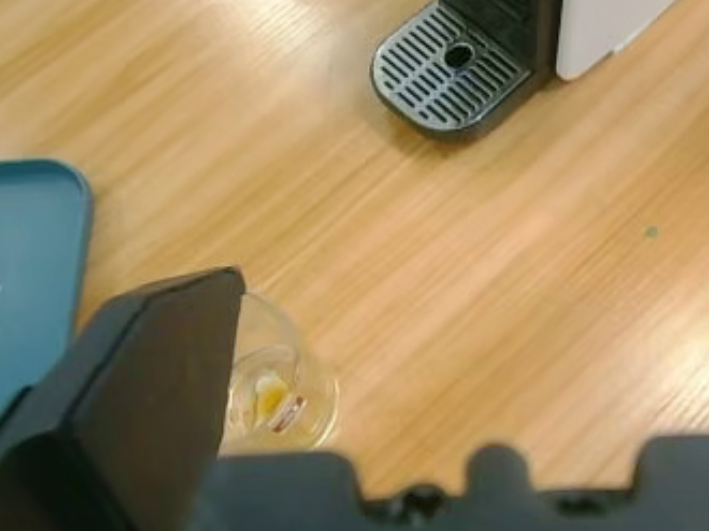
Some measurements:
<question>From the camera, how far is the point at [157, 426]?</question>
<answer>I'd estimate 9.5 centimeters.</answer>
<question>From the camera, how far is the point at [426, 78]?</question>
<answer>I'd estimate 39.6 centimeters.</answer>
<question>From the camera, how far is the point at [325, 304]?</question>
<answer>I'd estimate 37.7 centimeters.</answer>
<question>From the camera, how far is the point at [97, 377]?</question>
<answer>I'd estimate 8.5 centimeters.</answer>
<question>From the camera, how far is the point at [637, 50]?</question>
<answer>I'd estimate 40.4 centimeters.</answer>
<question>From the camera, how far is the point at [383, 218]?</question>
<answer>I'd estimate 39.1 centimeters.</answer>
